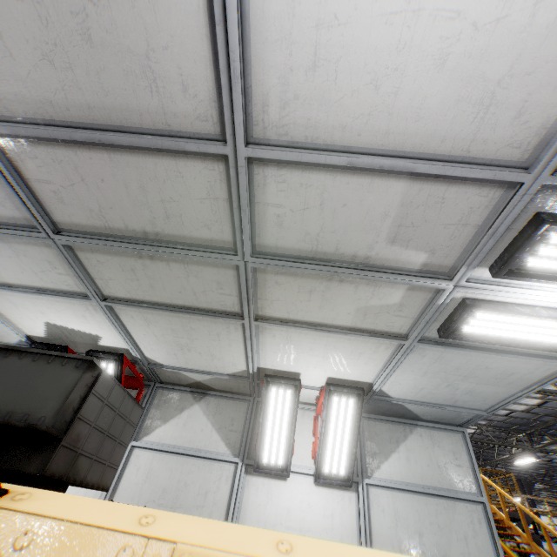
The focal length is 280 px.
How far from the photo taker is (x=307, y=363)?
4227 mm

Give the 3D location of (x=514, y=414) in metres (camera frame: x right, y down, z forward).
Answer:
(13.71, 7.90, 16.16)

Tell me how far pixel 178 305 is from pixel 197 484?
316cm

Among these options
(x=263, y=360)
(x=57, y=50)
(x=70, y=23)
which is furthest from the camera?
(x=263, y=360)

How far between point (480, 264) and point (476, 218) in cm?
53

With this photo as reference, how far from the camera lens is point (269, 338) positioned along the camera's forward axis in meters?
3.83

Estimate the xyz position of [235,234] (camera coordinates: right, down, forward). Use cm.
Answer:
(-40, -40, 256)

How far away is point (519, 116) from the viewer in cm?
163

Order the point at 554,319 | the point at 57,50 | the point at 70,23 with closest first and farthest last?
the point at 70,23
the point at 57,50
the point at 554,319

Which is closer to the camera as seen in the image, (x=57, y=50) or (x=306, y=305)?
(x=57, y=50)

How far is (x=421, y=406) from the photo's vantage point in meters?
4.87

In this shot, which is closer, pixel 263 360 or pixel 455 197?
pixel 455 197

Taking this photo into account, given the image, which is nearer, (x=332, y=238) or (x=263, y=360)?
(x=332, y=238)

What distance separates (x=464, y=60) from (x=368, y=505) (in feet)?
18.4

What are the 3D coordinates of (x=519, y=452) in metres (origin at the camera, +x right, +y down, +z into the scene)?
(15.43, 11.19, 17.86)

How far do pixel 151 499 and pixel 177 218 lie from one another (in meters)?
4.54

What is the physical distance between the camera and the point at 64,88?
1834 mm

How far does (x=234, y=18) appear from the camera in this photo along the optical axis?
143 cm

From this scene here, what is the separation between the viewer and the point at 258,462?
462 centimetres

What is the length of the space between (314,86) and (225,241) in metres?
1.45

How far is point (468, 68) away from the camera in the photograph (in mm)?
1500

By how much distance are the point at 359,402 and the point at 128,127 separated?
4.56m

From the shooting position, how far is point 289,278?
2.90 m
